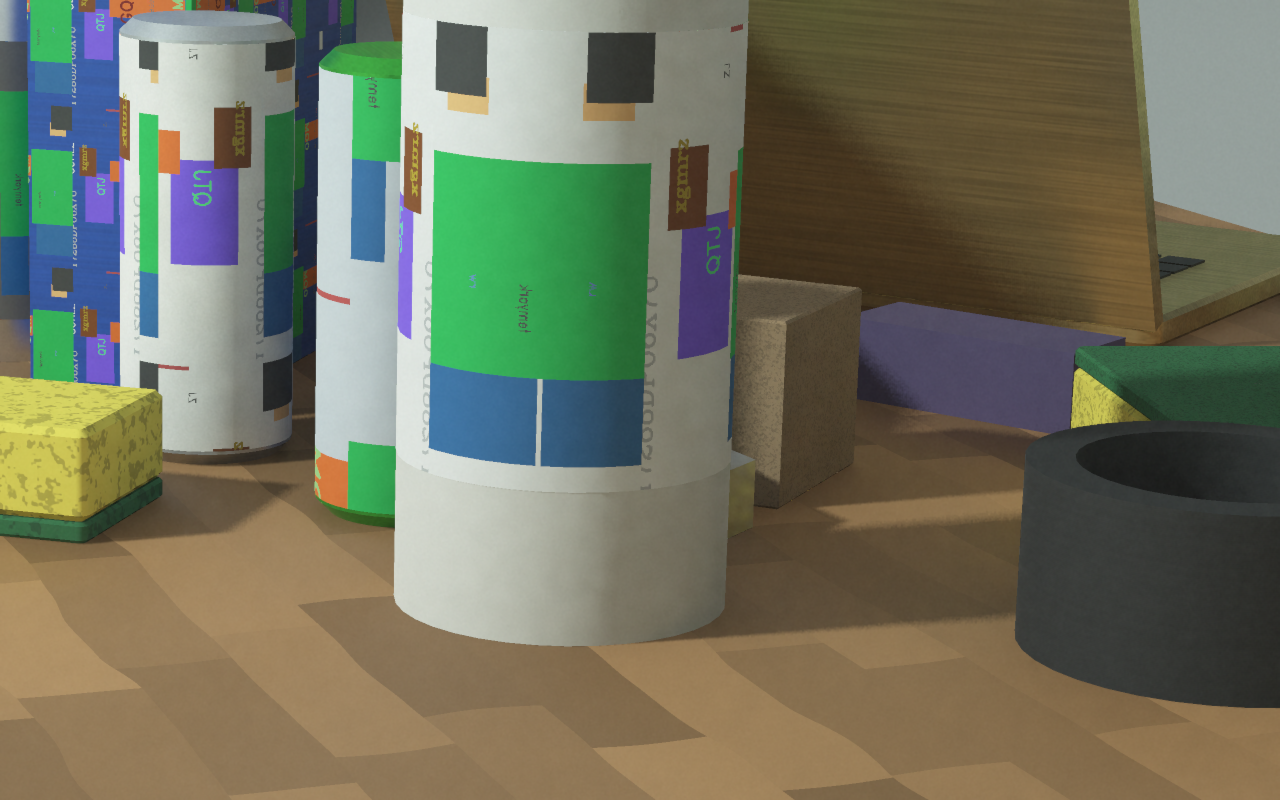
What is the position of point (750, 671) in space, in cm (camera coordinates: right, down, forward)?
(2.7, 6.7, 79.5)

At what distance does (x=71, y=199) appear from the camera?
1.03 m

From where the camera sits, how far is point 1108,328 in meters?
1.21

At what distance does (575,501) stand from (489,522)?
0.02 metres

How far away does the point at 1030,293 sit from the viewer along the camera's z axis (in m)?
1.22

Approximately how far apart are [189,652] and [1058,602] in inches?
8.51

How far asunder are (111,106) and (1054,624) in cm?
37.6

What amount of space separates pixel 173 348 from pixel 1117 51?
1.218ft

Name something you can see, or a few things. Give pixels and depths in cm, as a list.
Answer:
- block (971, 365): 107.4 cm

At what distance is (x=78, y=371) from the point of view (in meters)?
1.04

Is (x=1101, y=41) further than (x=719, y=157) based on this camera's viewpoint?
Yes

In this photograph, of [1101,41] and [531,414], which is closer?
[531,414]

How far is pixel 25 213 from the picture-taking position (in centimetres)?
110.7

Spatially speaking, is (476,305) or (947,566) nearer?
(476,305)

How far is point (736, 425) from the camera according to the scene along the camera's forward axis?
0.95 m

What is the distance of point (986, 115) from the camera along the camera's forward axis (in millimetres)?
1185

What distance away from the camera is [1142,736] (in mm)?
755

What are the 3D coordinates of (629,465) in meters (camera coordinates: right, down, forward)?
(-0.003, 0.016, 0.803)
